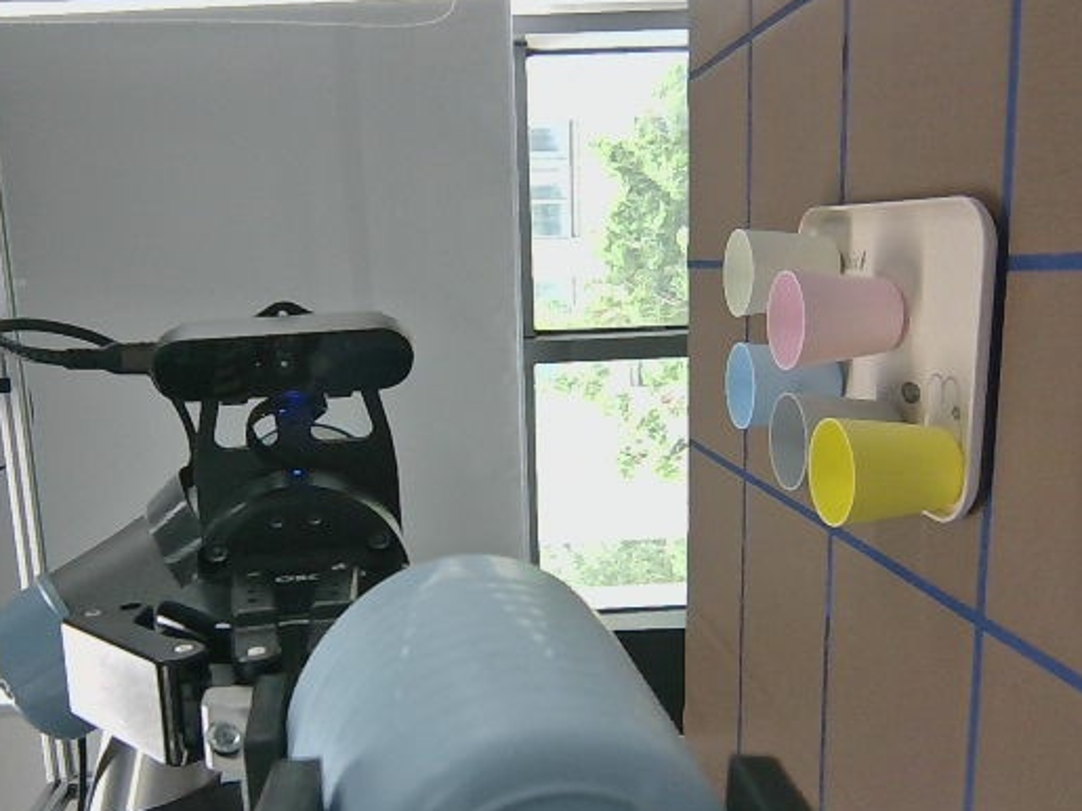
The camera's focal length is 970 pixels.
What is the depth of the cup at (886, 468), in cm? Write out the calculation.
Physical size ≈ 6.5 cm
Edges: (886, 423), (886, 517)
Size in pixels = 517 - 423 = 94 px
Distance = focal length * physical size / size in pixels = 970 * 6.5 / 94 = 67.1 cm
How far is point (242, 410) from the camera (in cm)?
32.3
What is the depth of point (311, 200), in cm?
230.9
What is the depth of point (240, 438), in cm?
32.7
